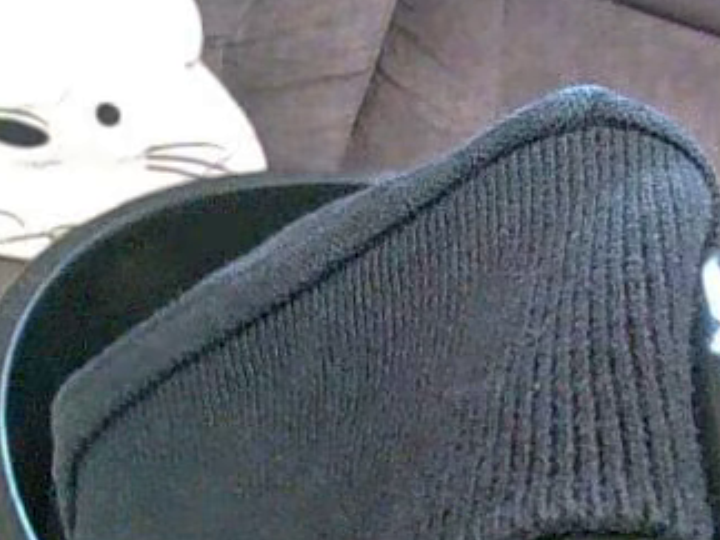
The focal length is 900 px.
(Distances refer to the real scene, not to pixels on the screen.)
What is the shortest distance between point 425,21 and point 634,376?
96.7 centimetres

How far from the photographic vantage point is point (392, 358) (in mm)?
99

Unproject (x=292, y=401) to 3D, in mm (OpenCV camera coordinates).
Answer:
(-8, 17, 115)

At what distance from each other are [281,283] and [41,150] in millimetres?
632

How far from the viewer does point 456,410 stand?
0.240ft

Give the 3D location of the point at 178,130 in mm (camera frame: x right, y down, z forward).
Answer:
(-138, -108, 739)

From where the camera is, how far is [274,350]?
0.121 metres

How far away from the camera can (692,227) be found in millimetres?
81

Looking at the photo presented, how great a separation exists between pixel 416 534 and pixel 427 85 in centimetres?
94.5

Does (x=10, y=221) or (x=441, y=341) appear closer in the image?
(x=441, y=341)

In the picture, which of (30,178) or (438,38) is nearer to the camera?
(30,178)

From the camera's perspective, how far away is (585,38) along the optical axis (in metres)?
0.944

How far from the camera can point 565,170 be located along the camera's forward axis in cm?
9.4

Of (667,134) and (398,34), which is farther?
(398,34)

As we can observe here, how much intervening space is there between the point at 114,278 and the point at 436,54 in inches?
29.12

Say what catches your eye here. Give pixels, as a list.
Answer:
- black knit garment (378, 490)

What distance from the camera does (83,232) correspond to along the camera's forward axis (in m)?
0.289

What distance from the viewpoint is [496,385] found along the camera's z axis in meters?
0.070
